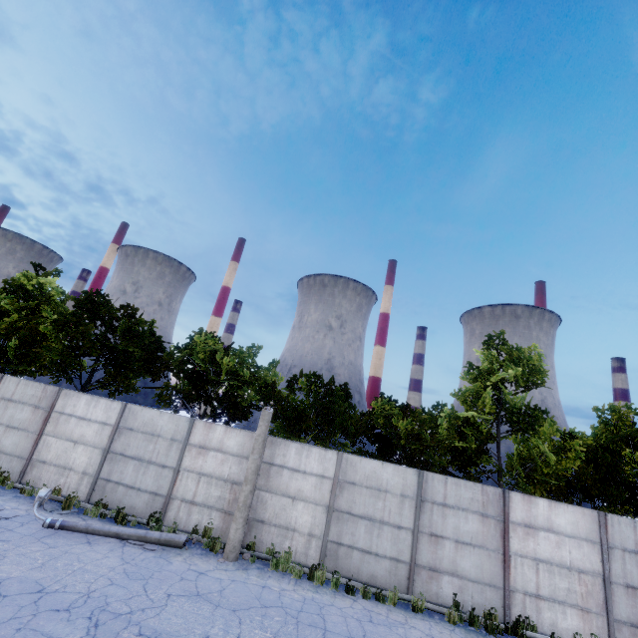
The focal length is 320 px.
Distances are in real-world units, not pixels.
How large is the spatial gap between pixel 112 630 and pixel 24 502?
302 inches

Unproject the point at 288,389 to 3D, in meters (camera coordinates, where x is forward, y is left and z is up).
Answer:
(18.23, 1.74, -4.02)

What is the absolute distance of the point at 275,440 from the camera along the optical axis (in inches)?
474

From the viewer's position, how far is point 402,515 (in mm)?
10867

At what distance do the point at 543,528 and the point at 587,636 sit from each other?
2.77m

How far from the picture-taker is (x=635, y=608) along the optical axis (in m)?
9.55

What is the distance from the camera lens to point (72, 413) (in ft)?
42.8

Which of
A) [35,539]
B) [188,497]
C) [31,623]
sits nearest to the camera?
[31,623]

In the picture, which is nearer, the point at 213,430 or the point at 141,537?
the point at 141,537

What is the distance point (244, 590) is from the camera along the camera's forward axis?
8477 millimetres

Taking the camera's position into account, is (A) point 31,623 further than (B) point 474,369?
No

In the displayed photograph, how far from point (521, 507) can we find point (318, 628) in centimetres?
761

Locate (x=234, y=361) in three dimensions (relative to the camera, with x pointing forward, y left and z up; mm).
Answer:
(18219, 4811, -2420)

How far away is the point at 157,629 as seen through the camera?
6398 mm

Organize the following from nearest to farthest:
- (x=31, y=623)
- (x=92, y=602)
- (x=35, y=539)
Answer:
(x=31, y=623), (x=92, y=602), (x=35, y=539)

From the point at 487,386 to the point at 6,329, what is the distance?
24.4 metres

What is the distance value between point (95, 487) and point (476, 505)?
13854 mm

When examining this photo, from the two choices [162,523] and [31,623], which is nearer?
[31,623]

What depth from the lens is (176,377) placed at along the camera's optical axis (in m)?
19.6

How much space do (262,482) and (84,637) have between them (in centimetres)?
619

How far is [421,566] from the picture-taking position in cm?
1038

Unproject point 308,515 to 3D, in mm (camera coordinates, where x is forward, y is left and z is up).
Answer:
(11102, 364, -6852)

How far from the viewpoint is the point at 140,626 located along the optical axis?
6.38 meters
